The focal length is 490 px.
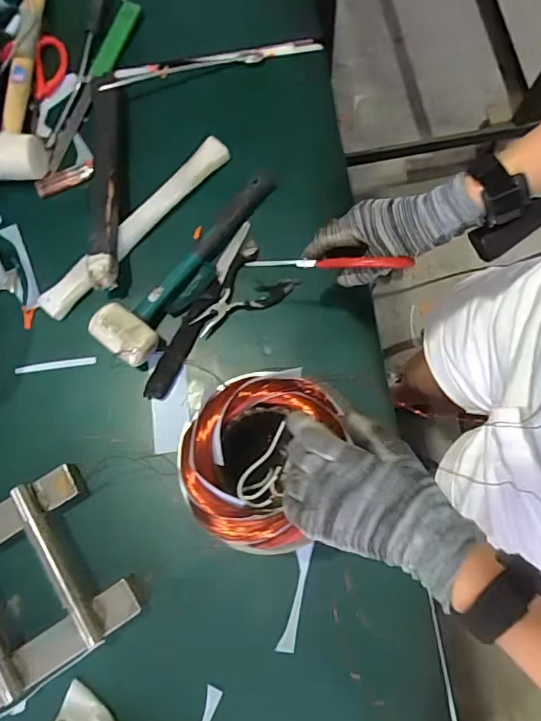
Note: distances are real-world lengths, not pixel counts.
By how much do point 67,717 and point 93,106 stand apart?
69.2cm

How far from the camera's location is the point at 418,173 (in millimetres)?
1367

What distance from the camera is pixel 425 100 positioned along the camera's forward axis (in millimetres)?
1427

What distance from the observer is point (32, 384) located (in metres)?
0.584

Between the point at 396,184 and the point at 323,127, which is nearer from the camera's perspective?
the point at 323,127

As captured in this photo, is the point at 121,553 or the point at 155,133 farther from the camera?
the point at 155,133

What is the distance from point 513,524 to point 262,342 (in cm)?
32.6

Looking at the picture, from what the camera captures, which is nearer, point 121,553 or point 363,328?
point 121,553

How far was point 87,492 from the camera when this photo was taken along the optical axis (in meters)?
0.548

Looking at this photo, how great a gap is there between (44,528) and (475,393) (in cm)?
51.4

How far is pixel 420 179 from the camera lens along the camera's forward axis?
132.9 cm

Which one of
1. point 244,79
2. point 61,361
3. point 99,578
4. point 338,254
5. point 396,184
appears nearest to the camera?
point 338,254

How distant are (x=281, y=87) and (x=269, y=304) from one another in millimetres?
311

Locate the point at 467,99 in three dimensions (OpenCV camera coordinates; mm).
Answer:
(575, -762, 1411)

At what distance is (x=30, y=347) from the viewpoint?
58.9 cm

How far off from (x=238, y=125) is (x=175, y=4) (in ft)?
1.311

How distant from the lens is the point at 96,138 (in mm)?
619

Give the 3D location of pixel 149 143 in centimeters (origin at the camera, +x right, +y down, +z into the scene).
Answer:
(-16.9, -30.2, 67.5)

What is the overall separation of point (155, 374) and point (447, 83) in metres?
1.343

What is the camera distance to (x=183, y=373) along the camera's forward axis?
1.871 feet

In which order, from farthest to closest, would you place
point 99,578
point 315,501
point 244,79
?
point 244,79, point 99,578, point 315,501

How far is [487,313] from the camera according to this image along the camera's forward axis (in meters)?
0.543

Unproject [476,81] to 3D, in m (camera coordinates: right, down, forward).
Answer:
(0.596, -0.809, 1.397)
